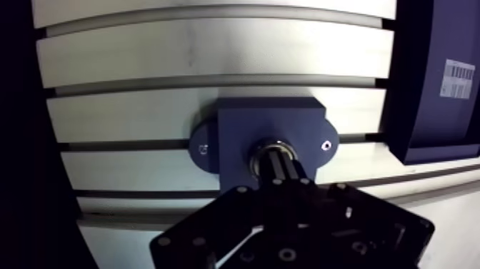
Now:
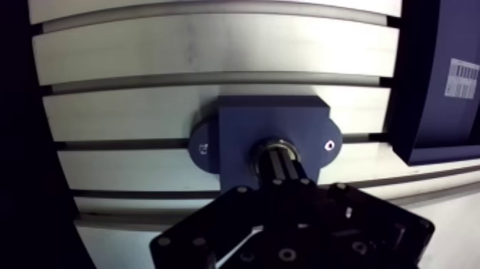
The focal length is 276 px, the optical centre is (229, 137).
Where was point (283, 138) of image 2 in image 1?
[281, 139]
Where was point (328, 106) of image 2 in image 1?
[324, 107]
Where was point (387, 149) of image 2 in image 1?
[383, 149]
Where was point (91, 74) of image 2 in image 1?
[93, 77]
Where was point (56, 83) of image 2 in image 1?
[59, 86]
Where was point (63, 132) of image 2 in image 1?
[67, 134]
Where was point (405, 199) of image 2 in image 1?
[401, 198]
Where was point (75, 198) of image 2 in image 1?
[78, 198]
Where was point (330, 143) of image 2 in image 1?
[327, 143]
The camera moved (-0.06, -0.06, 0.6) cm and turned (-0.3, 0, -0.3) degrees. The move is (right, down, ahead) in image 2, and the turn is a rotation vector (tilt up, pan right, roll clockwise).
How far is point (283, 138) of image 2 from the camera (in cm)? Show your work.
Same point in image 1: (281, 139)
Lens distortion: small
Corrected for the turn = (281, 139) rotated by (0.3, 0, 0.3) degrees = (281, 138)
Shift in x = 281 - 283 = -2 px, too small to triangulate
Estimated depth ≈ 18.2 cm
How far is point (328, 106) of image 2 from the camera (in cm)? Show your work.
Same point in image 1: (324, 107)
Lens distortion: too large to triangulate
Estimated depth ≈ 17.5 cm
